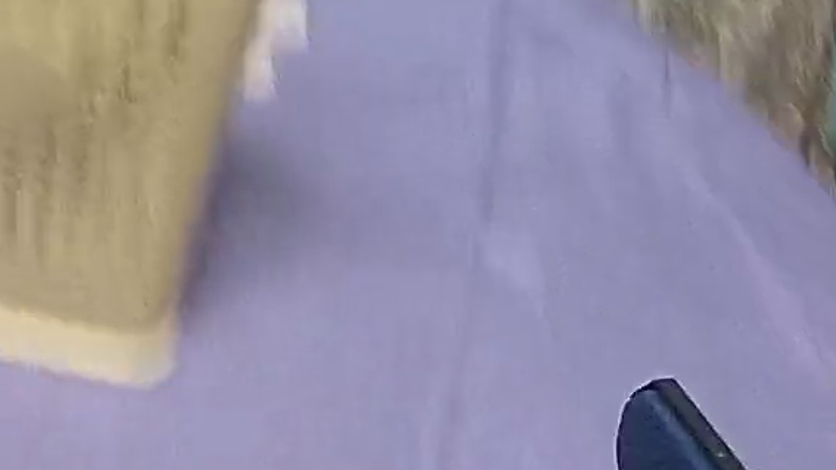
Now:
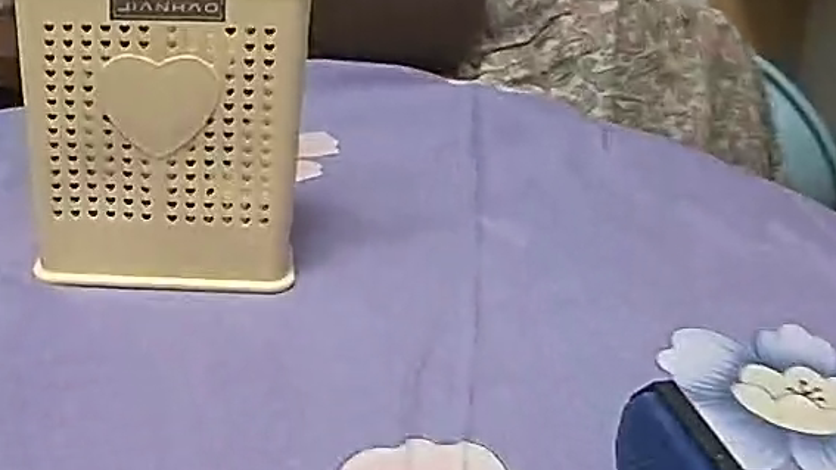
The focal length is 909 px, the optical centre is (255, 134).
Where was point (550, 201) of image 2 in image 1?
[585, 205]
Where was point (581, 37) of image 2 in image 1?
out of view
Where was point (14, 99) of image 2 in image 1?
out of view
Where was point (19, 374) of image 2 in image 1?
out of view
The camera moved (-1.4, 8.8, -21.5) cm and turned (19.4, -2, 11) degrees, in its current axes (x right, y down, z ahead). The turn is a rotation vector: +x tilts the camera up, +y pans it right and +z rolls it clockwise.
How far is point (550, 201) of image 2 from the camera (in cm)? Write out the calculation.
Match in image 1: (585, 205)
Lens distortion: too large to triangulate
Depth ~ 58.3 cm
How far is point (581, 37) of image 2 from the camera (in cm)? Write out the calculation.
Match in image 1: out of view, so can't triangulate
Depth ~ 97.6 cm
